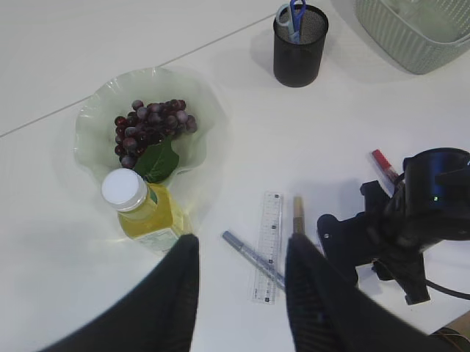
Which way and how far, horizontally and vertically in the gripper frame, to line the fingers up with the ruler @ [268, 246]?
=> 42 millimetres right, then 221 millimetres down
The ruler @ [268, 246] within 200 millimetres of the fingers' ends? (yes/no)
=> no
